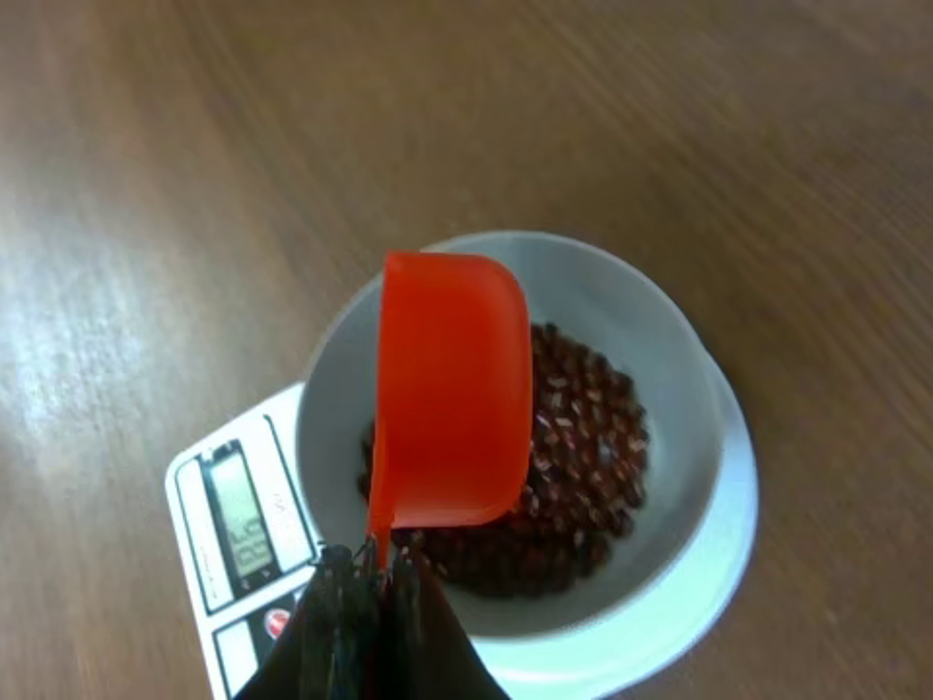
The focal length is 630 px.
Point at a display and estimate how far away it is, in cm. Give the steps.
Position in the image: (240, 508)
Endpoints: (225, 460), (256, 569)
Size in the image = √((256 − 225)² + (569 − 460)²) = 113 px
Real size ≈ 4.9 cm
Depth = focal length × real size ÷ size in the image = 630 × 4.9 ÷ 113 = 27.3 cm
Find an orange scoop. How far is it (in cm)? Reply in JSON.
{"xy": [455, 327], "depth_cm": 10.3}
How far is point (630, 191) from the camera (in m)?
0.29
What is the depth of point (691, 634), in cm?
19.9
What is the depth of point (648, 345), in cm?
19.1
